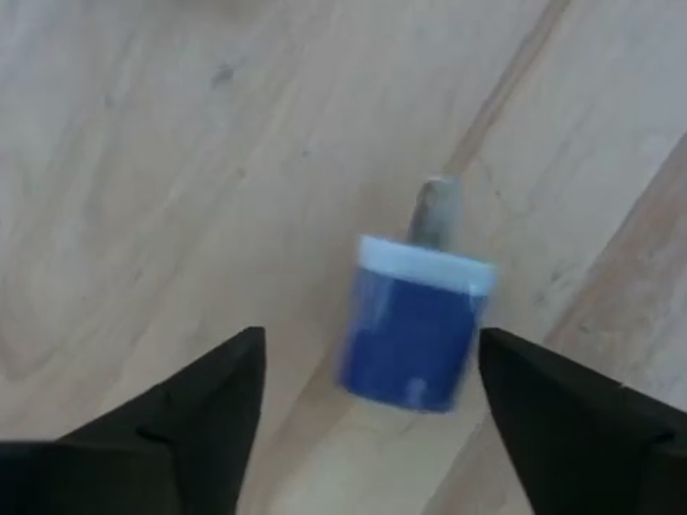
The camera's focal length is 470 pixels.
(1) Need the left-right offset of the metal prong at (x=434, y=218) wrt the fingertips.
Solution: Right: 0.016 meters.
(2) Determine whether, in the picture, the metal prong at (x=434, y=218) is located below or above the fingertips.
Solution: Above.
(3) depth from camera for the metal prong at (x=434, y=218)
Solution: 0.116 meters.
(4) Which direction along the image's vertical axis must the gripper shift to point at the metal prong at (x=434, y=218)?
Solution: Up.
